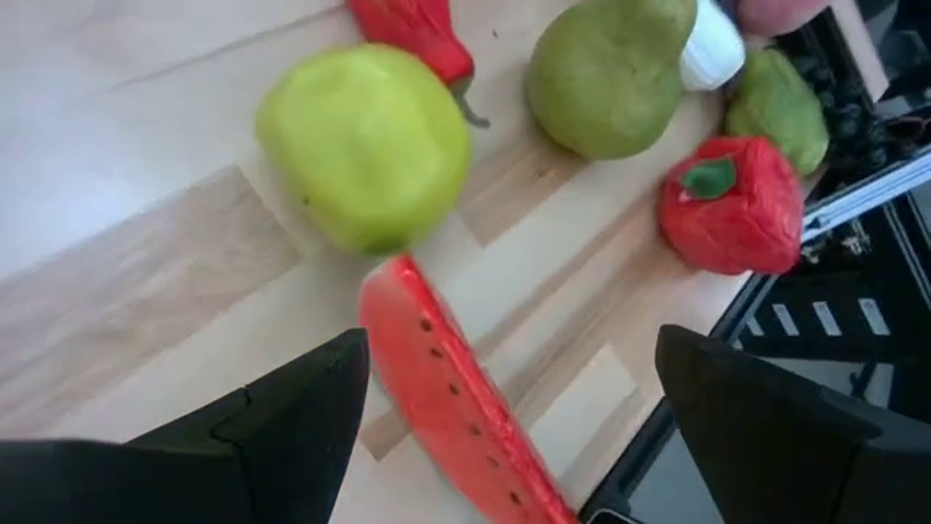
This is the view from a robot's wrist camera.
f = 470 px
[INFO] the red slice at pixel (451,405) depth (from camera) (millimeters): 166
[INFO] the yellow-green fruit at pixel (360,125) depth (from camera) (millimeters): 146
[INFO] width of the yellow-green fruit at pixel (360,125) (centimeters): 6.4
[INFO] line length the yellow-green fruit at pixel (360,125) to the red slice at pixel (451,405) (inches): 3.9
